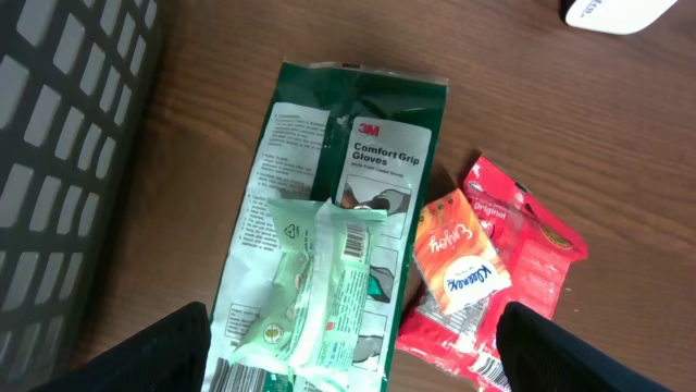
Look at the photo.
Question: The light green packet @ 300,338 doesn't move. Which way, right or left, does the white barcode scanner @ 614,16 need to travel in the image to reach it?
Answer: left

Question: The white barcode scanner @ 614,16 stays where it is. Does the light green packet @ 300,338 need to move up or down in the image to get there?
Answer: up

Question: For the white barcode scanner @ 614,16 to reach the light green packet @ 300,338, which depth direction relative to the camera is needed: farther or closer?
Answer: closer

